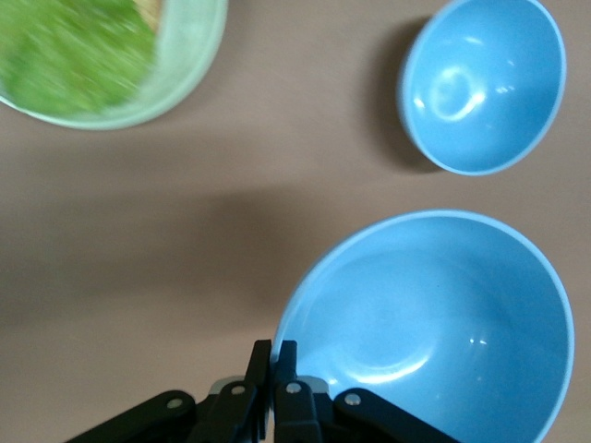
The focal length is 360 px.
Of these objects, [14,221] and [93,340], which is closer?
[14,221]

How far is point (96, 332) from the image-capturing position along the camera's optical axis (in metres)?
0.337

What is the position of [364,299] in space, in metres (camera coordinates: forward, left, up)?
(0.178, -0.033, -0.037)

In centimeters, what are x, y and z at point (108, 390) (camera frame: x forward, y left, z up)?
(35.8, 19.1, -16.7)

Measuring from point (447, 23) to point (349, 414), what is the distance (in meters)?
0.292

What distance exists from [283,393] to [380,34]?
293 mm

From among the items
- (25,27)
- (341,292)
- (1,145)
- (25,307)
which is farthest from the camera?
(25,307)

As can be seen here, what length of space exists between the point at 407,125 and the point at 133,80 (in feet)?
0.673

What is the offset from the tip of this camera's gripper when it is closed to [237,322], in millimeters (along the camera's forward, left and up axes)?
(194, 50, -35)

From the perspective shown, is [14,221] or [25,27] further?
[14,221]

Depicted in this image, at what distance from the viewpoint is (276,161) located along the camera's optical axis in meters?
0.317

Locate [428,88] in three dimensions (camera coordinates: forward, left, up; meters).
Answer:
(0.311, -0.113, 0.120)

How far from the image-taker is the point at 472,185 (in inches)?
14.05

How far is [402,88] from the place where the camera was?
0.903ft

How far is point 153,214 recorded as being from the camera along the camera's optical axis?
1.025 feet

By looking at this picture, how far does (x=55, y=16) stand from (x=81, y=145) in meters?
0.092

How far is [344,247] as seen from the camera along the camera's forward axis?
0.452ft

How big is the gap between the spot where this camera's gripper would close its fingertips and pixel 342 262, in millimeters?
55

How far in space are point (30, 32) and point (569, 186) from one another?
0.492 metres

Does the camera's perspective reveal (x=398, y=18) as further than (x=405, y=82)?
Yes

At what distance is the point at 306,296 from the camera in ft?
0.553

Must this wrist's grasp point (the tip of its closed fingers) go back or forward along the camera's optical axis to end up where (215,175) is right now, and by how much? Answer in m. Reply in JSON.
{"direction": "forward", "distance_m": 0.147}

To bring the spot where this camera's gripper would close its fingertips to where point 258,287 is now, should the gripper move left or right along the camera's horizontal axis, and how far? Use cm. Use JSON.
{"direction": "left", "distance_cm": 2.9}

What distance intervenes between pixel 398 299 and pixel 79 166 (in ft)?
0.882

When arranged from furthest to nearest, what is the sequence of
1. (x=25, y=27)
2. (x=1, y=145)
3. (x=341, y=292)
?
(x=1, y=145) > (x=25, y=27) > (x=341, y=292)

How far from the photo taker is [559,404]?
0.147m

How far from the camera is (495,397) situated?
0.547 feet
